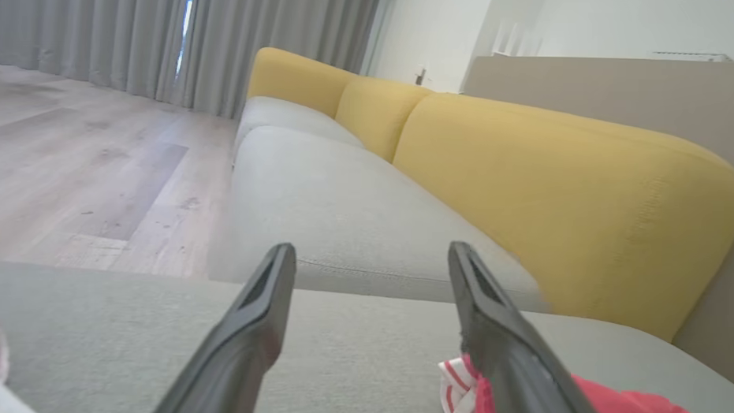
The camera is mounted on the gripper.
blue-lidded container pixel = not in frame
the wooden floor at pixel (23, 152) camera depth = 141 centimetres
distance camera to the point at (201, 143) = 229 centimetres
